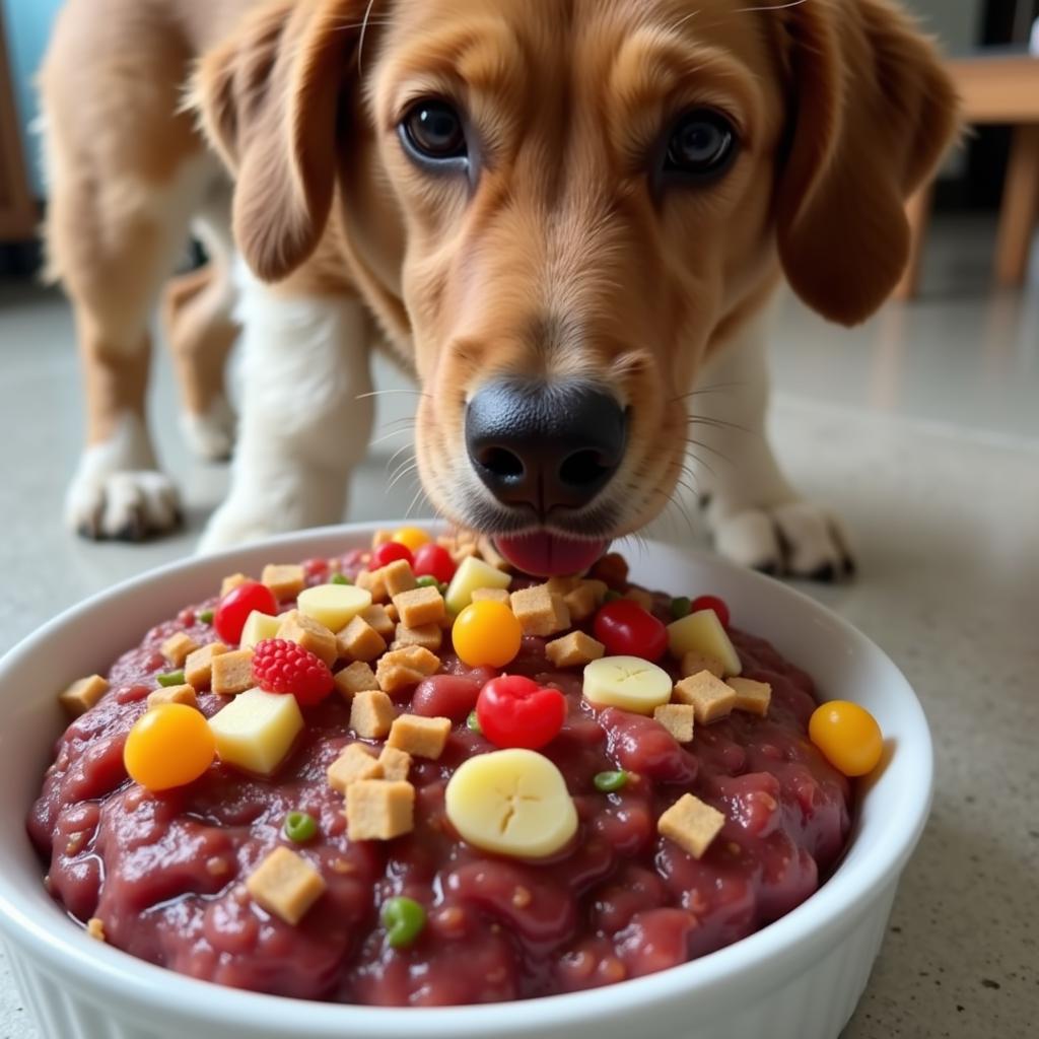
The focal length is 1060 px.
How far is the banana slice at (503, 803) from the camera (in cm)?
19.8
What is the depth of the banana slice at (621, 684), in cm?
23.8
